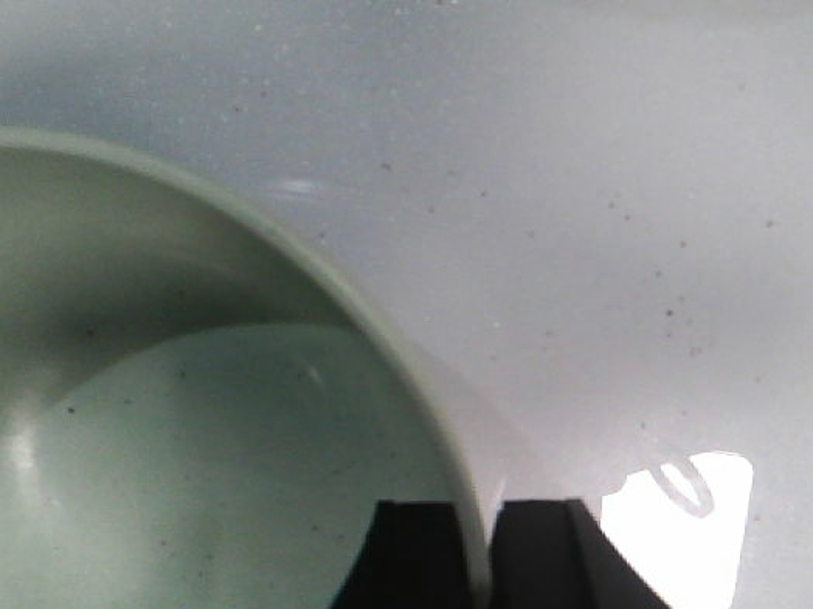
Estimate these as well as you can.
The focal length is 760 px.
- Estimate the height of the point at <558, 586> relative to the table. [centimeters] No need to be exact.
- About 8cm.
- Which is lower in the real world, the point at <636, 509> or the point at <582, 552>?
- The point at <636, 509>.
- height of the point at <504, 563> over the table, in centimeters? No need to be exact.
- About 7cm.
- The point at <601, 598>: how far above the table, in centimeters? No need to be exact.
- About 8cm.
